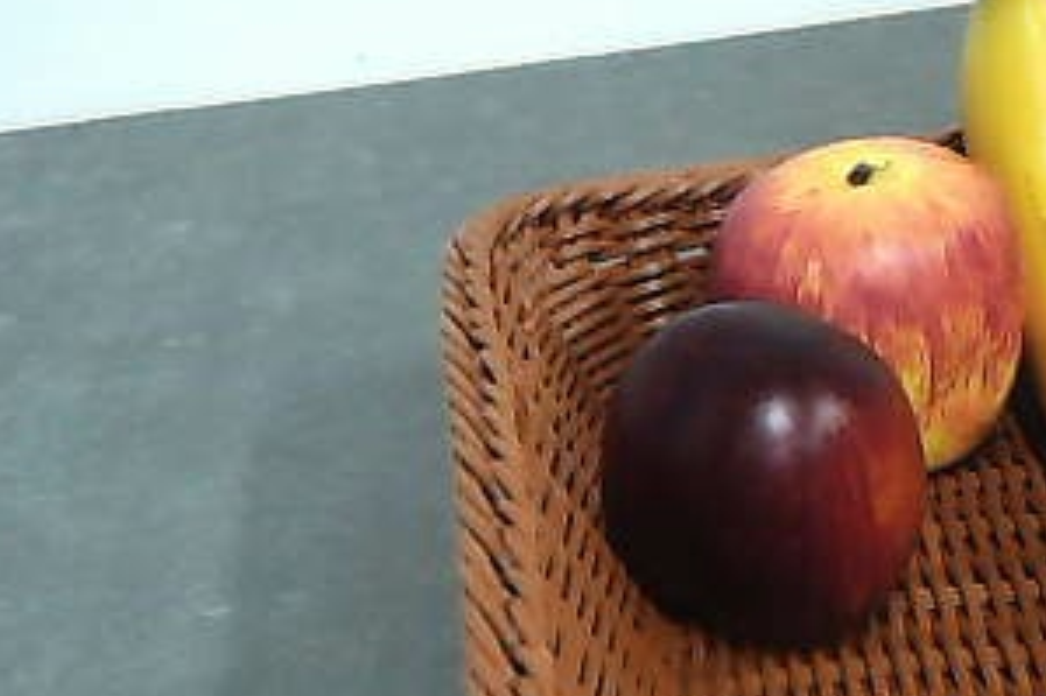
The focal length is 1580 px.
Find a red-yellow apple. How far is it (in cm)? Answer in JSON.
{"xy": [872, 232], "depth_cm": 33.2}
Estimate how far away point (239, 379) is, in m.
0.469
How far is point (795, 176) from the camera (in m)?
0.349
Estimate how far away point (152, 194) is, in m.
0.624
